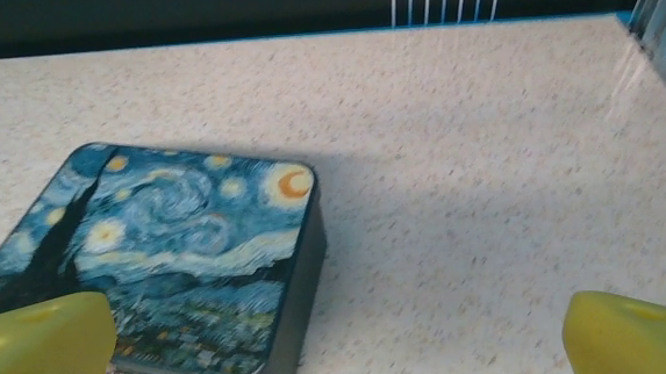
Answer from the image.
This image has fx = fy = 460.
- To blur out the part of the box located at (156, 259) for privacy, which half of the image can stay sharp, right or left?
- right
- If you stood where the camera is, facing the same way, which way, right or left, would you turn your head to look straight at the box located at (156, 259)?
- left
